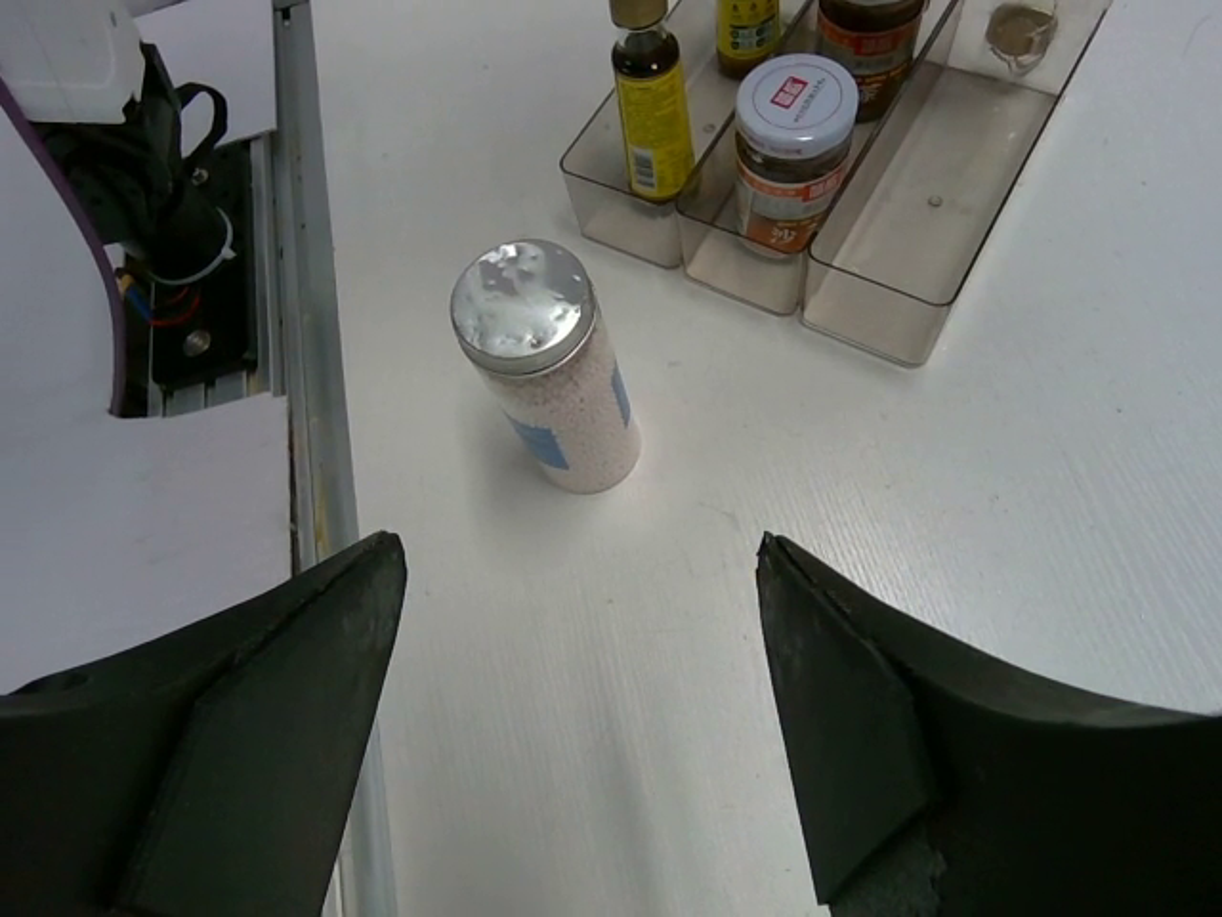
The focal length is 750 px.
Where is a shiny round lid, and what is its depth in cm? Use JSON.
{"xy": [524, 306], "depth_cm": 29.4}
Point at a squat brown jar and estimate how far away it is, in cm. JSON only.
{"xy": [867, 37], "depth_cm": 42.9}
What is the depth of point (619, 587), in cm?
40.0
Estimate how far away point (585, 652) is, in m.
0.39
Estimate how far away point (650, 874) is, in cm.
34.6
